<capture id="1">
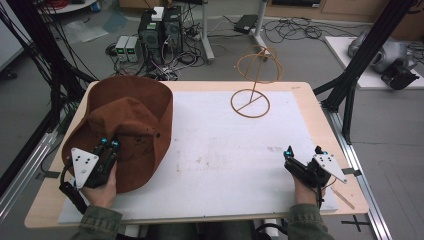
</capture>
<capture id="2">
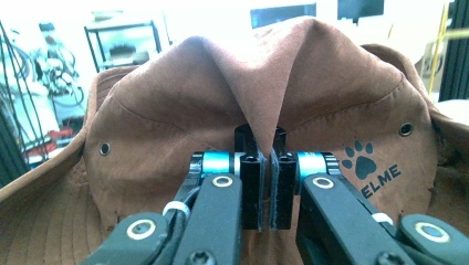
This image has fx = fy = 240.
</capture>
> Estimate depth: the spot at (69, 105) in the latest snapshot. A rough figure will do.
I'd estimate 2.6 metres.
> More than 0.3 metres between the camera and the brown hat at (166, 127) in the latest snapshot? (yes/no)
no
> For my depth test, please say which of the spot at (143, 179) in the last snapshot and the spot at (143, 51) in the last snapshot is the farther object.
The more distant is the spot at (143, 51) in the last snapshot.
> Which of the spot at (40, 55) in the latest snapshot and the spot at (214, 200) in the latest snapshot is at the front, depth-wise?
The spot at (214, 200) in the latest snapshot is closest.
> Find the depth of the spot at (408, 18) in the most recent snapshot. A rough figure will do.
3.0 metres from the camera.
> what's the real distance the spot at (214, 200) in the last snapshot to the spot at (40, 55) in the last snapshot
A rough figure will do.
About 3.1 metres.
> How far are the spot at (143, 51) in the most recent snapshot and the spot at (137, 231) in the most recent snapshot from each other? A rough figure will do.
Estimated: 3.2 metres.
